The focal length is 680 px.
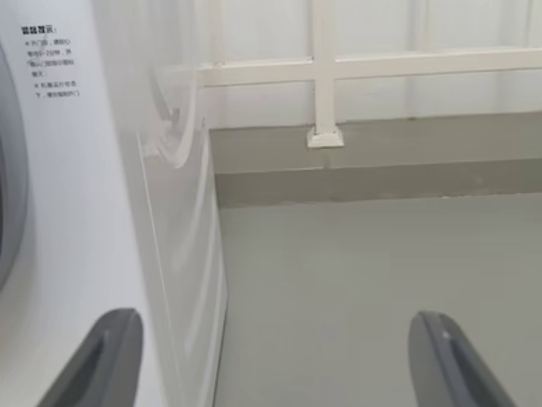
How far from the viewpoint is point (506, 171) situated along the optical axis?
1.17 metres

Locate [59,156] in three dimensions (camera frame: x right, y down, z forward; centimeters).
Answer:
(-14.1, -3.1, 44.4)

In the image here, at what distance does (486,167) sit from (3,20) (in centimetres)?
93.0

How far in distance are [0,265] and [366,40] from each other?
3.070ft

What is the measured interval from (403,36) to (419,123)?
184 millimetres

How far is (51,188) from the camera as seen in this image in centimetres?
45.5

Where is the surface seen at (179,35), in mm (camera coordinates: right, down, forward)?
(-90, -161, 649)

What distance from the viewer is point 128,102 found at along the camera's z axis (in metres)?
0.47

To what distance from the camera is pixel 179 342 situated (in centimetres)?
59.5

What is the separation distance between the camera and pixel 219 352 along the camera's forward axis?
850 mm

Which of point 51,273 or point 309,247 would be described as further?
point 309,247

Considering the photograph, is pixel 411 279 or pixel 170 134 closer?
pixel 170 134

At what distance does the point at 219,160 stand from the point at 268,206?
0.12 metres

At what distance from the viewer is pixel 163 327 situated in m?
0.53

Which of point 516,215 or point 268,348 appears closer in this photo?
point 268,348

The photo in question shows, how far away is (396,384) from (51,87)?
1.756 ft

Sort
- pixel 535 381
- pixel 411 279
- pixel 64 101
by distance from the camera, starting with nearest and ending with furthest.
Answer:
1. pixel 64 101
2. pixel 535 381
3. pixel 411 279

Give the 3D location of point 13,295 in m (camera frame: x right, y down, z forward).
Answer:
(-0.192, 0.069, 0.491)

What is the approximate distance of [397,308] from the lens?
0.90 meters

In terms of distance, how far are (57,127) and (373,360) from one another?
52.3cm

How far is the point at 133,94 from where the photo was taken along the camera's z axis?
482mm

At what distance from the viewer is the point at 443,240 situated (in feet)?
3.45

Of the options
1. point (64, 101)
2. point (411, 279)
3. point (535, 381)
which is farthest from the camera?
point (411, 279)
